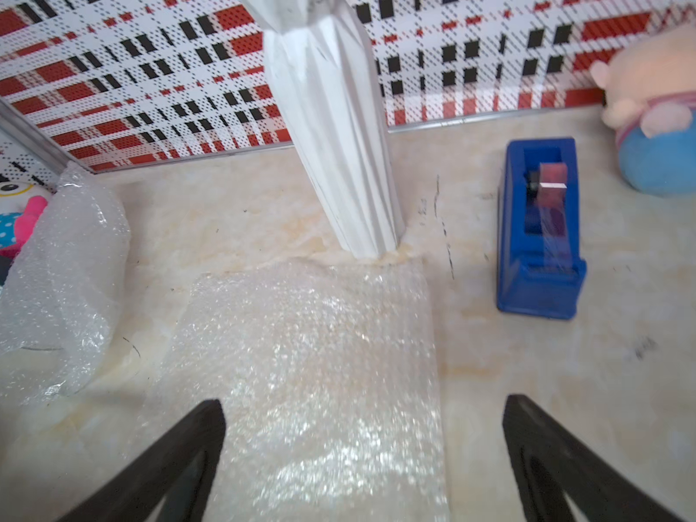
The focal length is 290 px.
the point at (249, 346) observed depth ... 0.328 m
depth of the point at (322, 409) ... 0.272 m
depth to the point at (547, 479) ... 0.079 m
range offset the point at (282, 291) behind the point at (419, 373) ... 0.091 m
